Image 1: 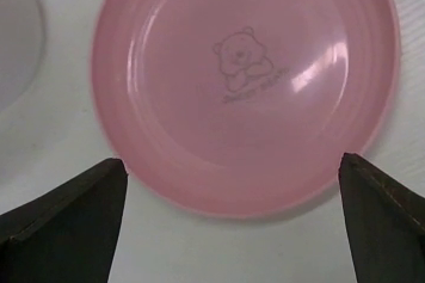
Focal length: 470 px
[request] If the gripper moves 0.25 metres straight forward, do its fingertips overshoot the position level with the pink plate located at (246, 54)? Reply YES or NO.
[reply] YES
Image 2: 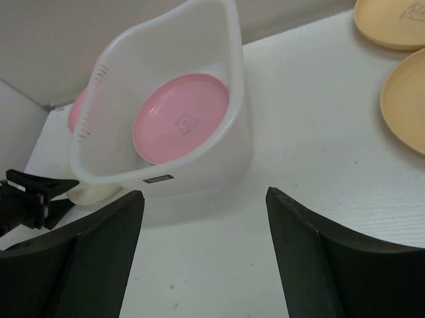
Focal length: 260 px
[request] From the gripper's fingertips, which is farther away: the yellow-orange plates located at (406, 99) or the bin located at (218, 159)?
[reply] the yellow-orange plates
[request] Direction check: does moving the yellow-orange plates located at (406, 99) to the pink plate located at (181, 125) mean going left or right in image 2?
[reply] left
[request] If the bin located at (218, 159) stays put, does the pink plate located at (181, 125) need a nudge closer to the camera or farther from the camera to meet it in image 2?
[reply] closer
